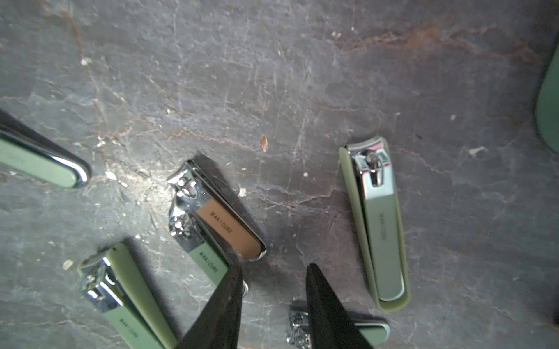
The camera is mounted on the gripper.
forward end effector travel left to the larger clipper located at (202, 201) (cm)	1.0
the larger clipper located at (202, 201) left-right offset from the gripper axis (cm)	3.3 to the left
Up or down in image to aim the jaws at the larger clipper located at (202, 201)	up
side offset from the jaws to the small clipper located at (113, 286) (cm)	7.6 to the left
